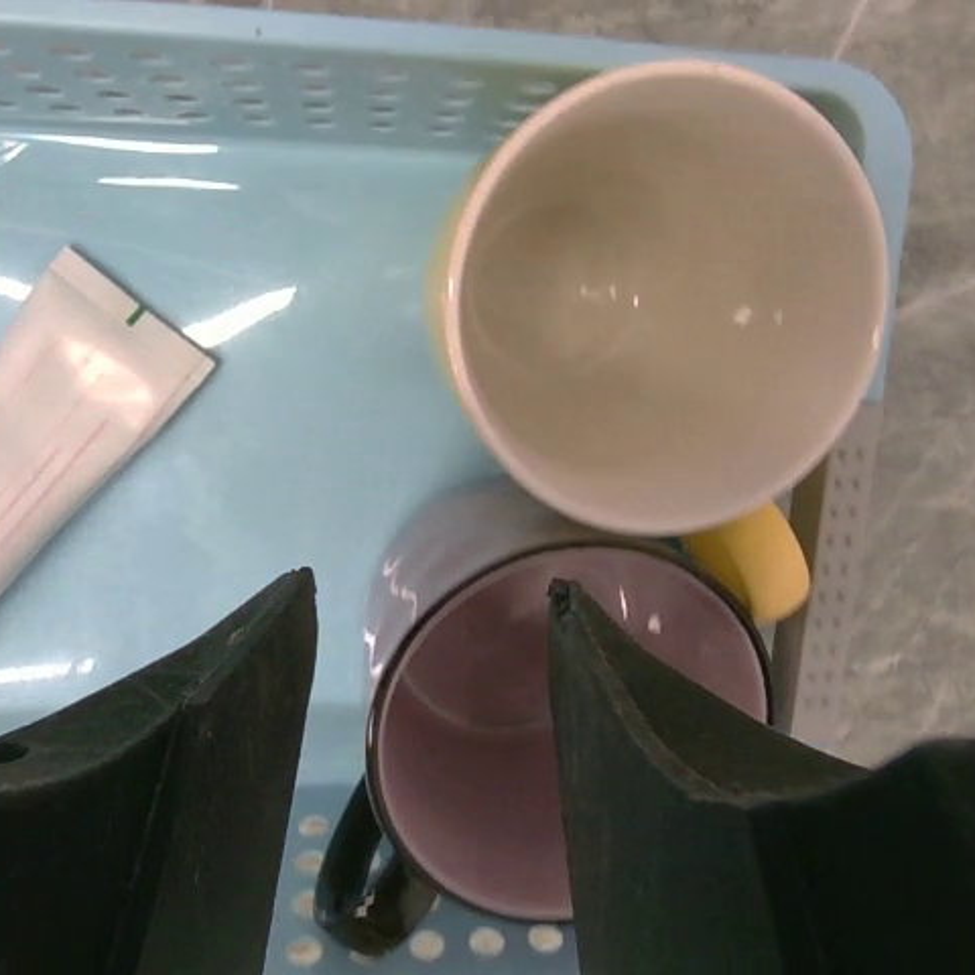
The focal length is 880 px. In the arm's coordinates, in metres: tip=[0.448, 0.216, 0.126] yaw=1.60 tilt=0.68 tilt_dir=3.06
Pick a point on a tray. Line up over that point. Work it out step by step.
Tray: at (238, 147)
Where the gripper would land: (410, 474)
Gap right in the picture ~ -0.044 m
Gap up in the picture ~ 0.089 m
Picture right, in the arm's axes = (cos(yaw), sin(yaw)) = (cos(1.60), sin(1.60)) = (-0.029, 1.000)
Picture up, in the arm's axes = (-sin(yaw), cos(yaw)) = (-1.000, -0.029)
Move = gap right * picture right + gap up * picture up = -0.044 * (-0.029, 1.000) + 0.089 * (-1.000, -0.029) = (-0.088, -0.047) m
New position = tip + move = (0.448, 0.216) + (-0.088, -0.047) = (0.360, 0.169) m
Distance to move = sqrt((-0.088)**2 + (-0.047)**2) = 0.100 m
Lined up to begin with (within 0.02 m)? 0.100 >= 0.02, so no
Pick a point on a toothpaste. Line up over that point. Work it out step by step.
Toothpaste: at (94, 370)
Where the gripper would land: (410, 474)
Gap right in the picture ~ -0.083 m
Gap up in the picture ~ 0.031 m
Picture right, in the arm's axes = (cos(yaw), sin(yaw)) = (cos(1.60), sin(1.60)) = (-0.029, 1.000)
Picture up, in the arm's axes = (-sin(yaw), cos(yaw)) = (-1.000, -0.029)
Move = gap right * picture right + gap up * picture up = -0.083 * (-0.029, 1.000) + 0.031 * (-1.000, -0.029) = (-0.029, -0.084) m
New position = tip + move = (0.448, 0.216) + (-0.029, -0.084) = (0.419, 0.132) m
Distance to move = sqrt((-0.029)**2 + (-0.084)**2) = 0.089 m
Lined up to begin with (within 0.02 m)? 0.089 >= 0.02, so no
